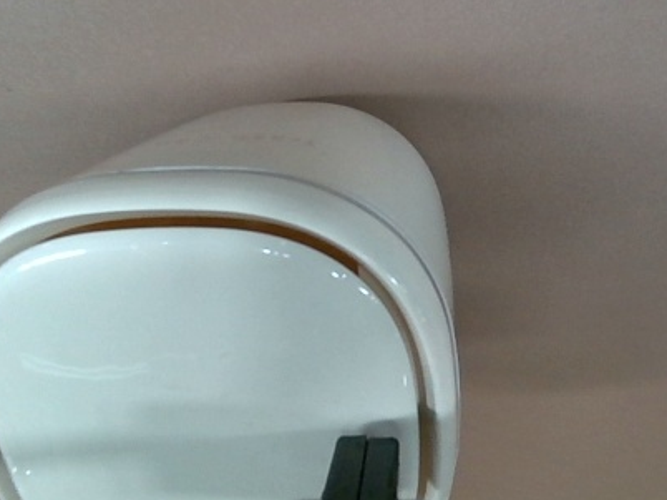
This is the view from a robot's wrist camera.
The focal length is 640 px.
Measured from the camera, the surface at (146, 113) is 287 mm away.
As for the surface at (111, 276) and the surface at (619, 450), the farther away is the surface at (619, 450).
The depth of the trash can at (209, 371) is 162 mm.
